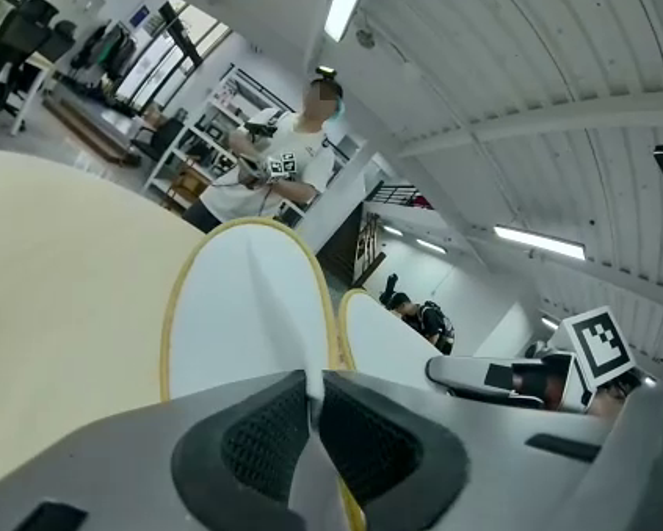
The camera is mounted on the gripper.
Q: i need the depth for pixel (491, 86)
A rough figure will do.
A: 1.5 metres
Q: Pixel (372, 83) is it farther from camera than pixel (123, 182)?
A: yes
Q: Work out how far pixel (403, 104) is from the camera's viewpoint. A rough figure will do.
A: 2.6 metres
Q: Distance between pixel (403, 104) and pixel (491, 86) please
A rough figure will do.
A: 1.3 metres
Q: Range to pixel (438, 292)? A rough figure will do.
A: 5.6 metres
Q: Find the depth of pixel (466, 55). A rough figure will do.
A: 1.4 metres
